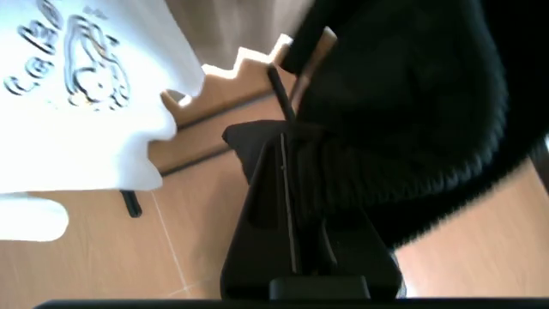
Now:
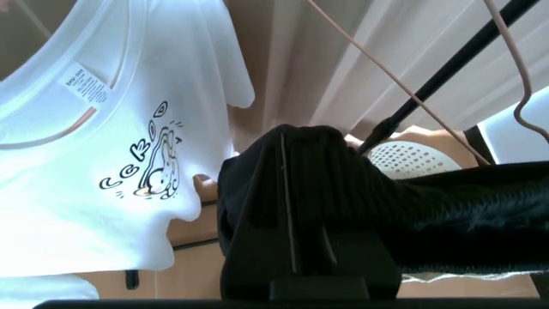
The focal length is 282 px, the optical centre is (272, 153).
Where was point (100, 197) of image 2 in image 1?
[21, 107]
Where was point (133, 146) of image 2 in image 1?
[23, 29]
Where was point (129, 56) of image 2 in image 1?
out of view
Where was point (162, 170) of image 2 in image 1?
[93, 70]
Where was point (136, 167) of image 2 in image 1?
[47, 62]
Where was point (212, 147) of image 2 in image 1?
[159, 46]
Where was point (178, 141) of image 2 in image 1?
[114, 42]
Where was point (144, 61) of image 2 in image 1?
out of view
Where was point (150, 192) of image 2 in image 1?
[91, 100]
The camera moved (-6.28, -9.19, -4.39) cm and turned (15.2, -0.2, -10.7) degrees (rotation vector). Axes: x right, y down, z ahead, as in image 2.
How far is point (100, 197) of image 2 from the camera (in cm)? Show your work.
Same point in image 1: (21, 107)
Lens distortion: small
Corrected for the turn = (21, 107) rotated by (-15.2, 0.2, 10.7) degrees = (36, 138)
Shift in x = 36 − 100 = -64 px
Pixels from centre = 36 − 272 = -236 px
Depth = (focal length × move right − pixels from centre × move ahead) ÷ shift = (282 × (-6.28) − (-236) × (-4.39)) ÷ (-64) = (-1770.96 − 1036.04) ÷ (-64) = -2807 ÷ (-64) = 43.9 cm
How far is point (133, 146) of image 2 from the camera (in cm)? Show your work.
Same point in image 1: (23, 29)
Lens distortion: small
Corrected for the turn = (23, 29) rotated by (-15.2, 0.2, 10.7) degrees = (66, 72)
Shift in y = 72 − 146 = -74 px
Pixels from centre = 72 − 153 = -81 px
Depth = (focal length × move down − pixels from centre × move ahead) ÷ shift = (282 × (-9.19) − (-81) × (-4.39)) ÷ (-74) = (-2591.58 − 355.59) ÷ (-74) = -2947.17 ÷ (-74) = 39.8 cm
